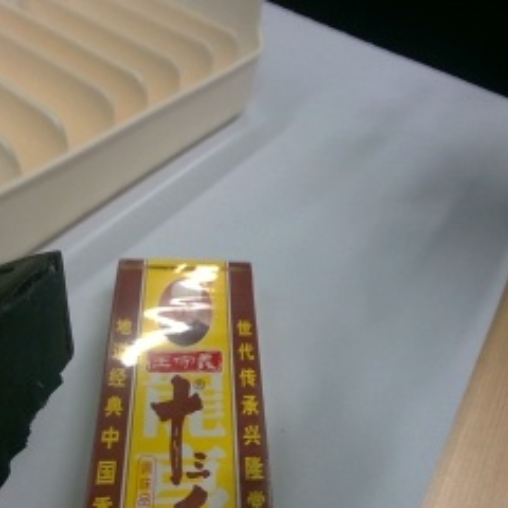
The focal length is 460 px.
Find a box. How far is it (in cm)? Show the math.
Location: (180, 432)
Opposite edges: (102, 384), (261, 384)
Apparent span = 261 - 102 = 159 px
True span ≈ 5.7 cm
Distance from the camera = focal length · true span / apparent span = 460 · 5.7 / 159 = 16.5 cm
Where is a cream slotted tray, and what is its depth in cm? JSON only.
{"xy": [3, 106], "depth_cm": 21.0}
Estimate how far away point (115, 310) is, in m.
0.184
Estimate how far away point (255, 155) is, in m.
0.303
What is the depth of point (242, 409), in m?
0.164
